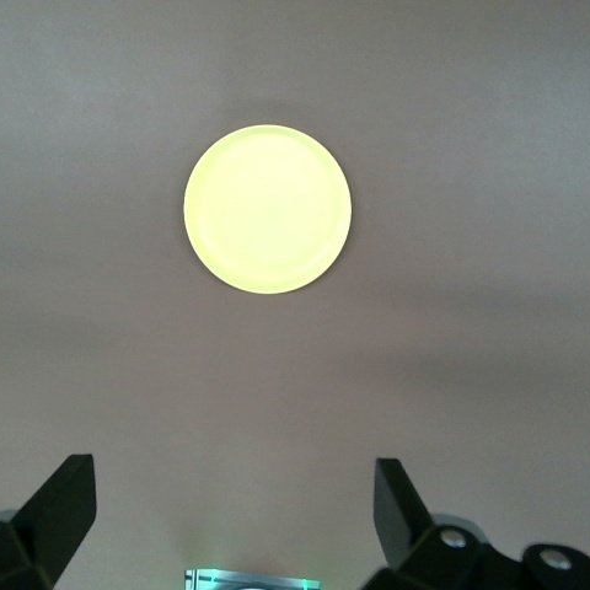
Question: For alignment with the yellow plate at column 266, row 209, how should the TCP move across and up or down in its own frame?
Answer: It's 0.9 centimeters right and 11.4 centimeters up.

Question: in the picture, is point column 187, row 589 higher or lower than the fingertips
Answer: Point column 187, row 589 is lower in the picture.

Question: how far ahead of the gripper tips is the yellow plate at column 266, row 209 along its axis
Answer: That'd be 39.4 centimeters.

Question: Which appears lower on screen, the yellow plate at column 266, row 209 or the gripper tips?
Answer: The gripper tips are lower in the image.

